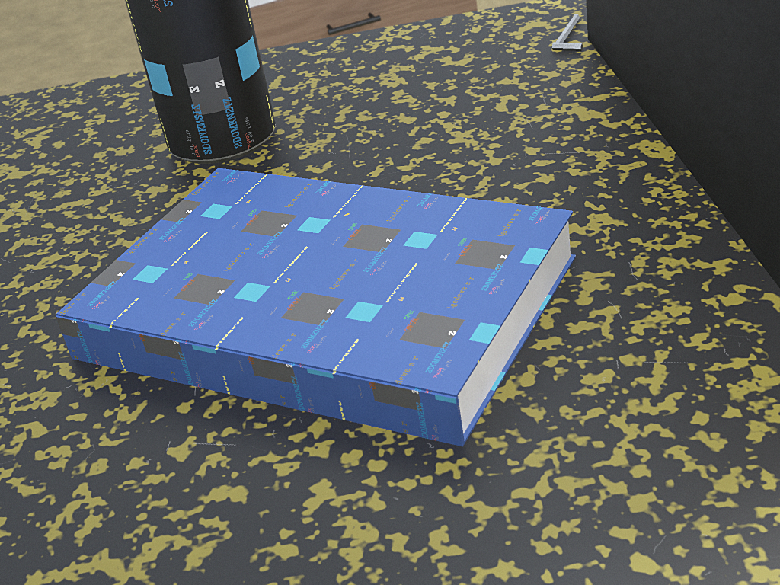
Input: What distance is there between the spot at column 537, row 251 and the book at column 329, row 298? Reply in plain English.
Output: About 9.2cm, straight-line.
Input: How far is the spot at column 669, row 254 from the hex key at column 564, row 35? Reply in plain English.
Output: The distance is about 25.6cm.
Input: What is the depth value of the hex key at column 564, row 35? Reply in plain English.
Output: Its depth is about 73.4cm.
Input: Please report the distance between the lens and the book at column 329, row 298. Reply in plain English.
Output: Somewhere near 49.1cm.
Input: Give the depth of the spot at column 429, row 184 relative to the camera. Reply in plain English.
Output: I'd say 61.0cm.
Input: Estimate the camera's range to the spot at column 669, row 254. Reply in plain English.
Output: Depth: 52.6cm.
